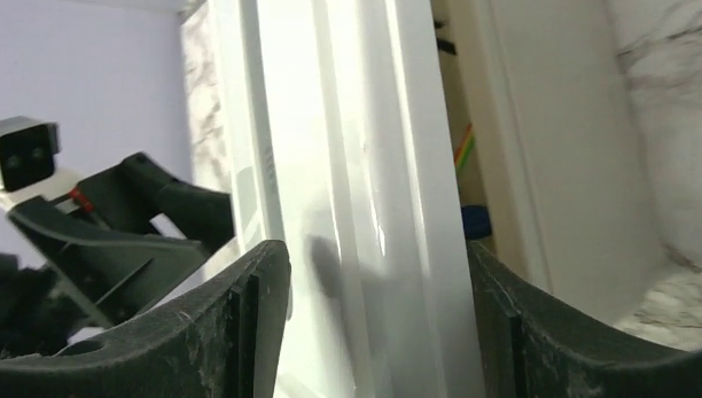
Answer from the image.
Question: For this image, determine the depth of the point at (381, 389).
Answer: Approx. 11.5 cm

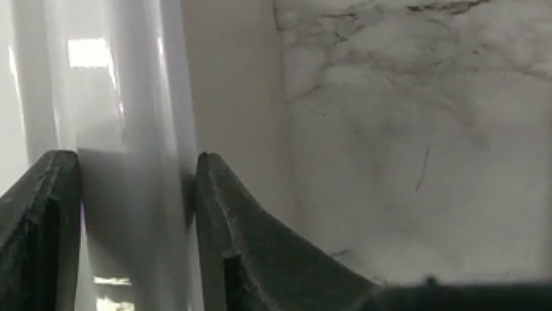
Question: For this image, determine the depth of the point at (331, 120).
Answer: Approx. 28.3 cm

